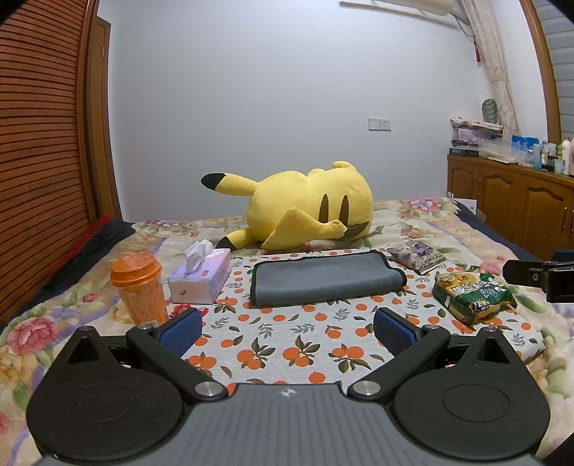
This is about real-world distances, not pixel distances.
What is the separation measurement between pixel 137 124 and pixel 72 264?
1.467 meters

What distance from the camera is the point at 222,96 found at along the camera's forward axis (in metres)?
1.585

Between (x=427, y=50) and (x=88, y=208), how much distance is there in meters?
2.445

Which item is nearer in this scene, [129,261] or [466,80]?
[129,261]

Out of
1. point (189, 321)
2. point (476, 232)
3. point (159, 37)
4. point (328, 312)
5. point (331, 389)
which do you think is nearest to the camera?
point (331, 389)

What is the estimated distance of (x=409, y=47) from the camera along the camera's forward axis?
58.09 inches

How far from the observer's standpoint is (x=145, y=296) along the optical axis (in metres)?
0.341

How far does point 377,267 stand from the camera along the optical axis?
57.4cm

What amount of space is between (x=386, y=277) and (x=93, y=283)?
699 millimetres

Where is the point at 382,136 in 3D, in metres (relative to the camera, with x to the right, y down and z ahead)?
(0.679, -0.816, 1.738)

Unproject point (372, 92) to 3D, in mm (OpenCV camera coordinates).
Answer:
(600, -1120, 1621)

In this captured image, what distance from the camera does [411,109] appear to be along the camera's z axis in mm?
1663

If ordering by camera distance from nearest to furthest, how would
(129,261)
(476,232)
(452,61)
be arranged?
(129,261)
(476,232)
(452,61)

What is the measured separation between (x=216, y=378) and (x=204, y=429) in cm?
31.0

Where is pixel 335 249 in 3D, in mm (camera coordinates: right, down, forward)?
(139, 5, 787)

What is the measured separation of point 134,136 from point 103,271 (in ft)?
4.927

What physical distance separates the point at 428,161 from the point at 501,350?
7.022ft

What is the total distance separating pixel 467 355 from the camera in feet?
0.216

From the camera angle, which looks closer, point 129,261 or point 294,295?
point 129,261

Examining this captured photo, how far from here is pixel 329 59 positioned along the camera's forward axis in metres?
1.525

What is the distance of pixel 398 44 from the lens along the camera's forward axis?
4.820 feet

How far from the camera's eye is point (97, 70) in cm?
123.3

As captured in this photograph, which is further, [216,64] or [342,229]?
[216,64]
